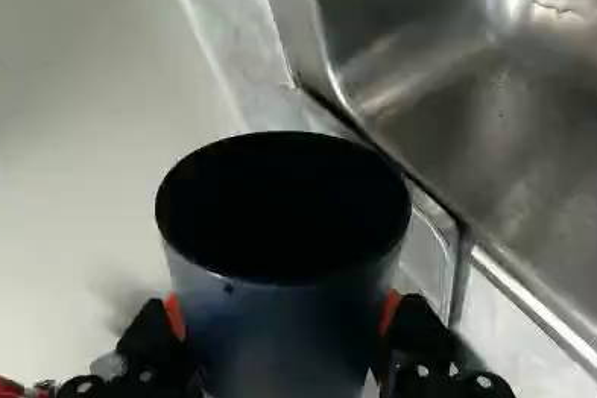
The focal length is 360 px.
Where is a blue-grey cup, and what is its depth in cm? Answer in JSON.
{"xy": [283, 225], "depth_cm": 17.1}
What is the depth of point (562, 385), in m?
0.283
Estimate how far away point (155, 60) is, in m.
0.451
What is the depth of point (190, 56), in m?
0.464
